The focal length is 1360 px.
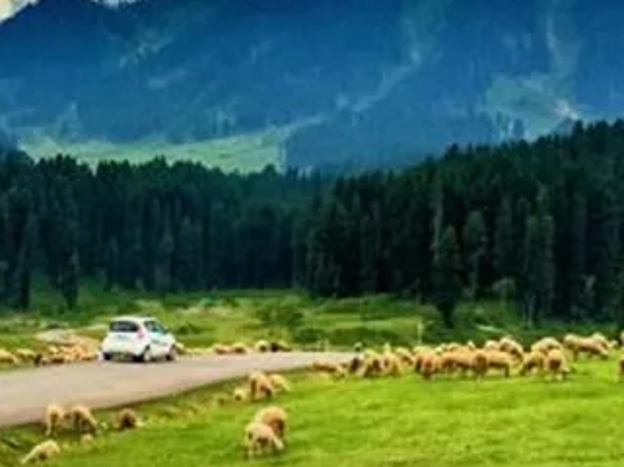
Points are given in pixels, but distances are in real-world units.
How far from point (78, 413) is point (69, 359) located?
108 ft

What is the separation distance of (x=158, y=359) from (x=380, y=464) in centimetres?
4307

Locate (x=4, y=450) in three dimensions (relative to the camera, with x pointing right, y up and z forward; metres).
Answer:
(-8.48, -6.01, 37.04)

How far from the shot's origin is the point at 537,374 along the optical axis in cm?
4528

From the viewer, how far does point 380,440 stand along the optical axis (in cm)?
3299

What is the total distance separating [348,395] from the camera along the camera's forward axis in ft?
144

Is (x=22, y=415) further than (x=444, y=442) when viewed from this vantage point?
Yes

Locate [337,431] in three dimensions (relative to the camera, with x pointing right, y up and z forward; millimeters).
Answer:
(629, -5108, 35406)

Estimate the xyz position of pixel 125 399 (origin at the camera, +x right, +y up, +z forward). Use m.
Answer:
(-6.64, -5.93, 48.02)

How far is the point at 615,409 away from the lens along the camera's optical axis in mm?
34746

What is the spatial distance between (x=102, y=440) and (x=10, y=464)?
3018 mm

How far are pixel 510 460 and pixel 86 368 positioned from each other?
1536 inches

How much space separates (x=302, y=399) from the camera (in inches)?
1748

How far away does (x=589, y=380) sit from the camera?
1679 inches

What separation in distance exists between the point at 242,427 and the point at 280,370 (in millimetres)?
25262

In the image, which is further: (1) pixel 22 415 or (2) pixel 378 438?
(1) pixel 22 415

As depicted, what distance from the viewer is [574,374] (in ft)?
148

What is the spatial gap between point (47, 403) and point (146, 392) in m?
5.37

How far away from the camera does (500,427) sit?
3336 cm

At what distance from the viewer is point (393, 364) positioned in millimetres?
54748
